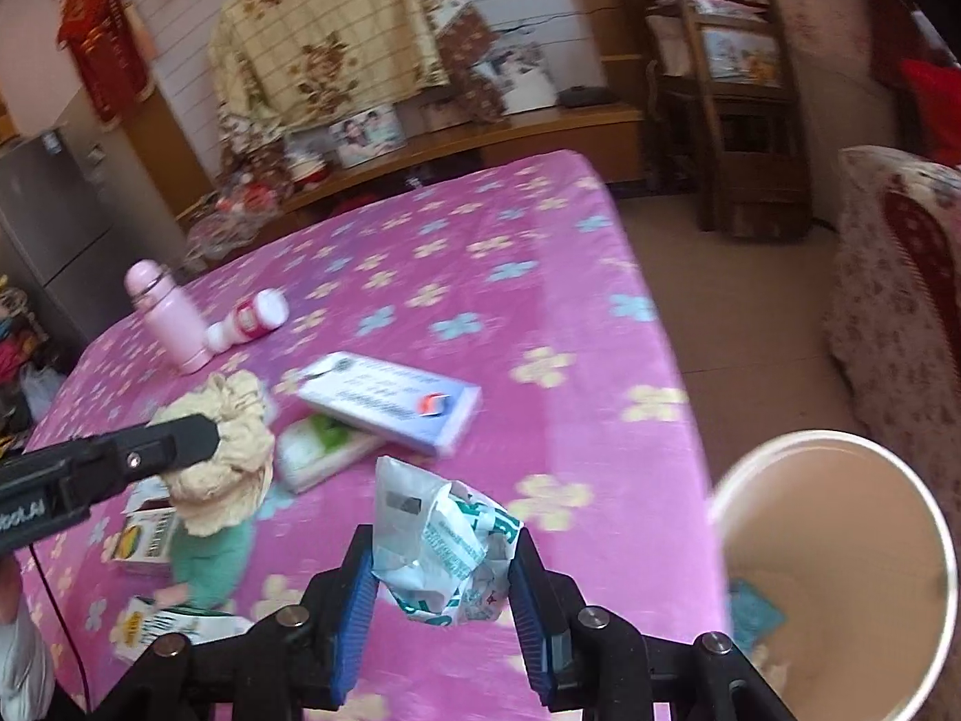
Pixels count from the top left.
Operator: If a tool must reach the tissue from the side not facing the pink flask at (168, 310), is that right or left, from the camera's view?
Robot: Right.
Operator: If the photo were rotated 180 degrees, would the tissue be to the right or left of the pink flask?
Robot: Left.
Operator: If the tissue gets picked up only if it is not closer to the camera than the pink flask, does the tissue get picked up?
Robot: No.
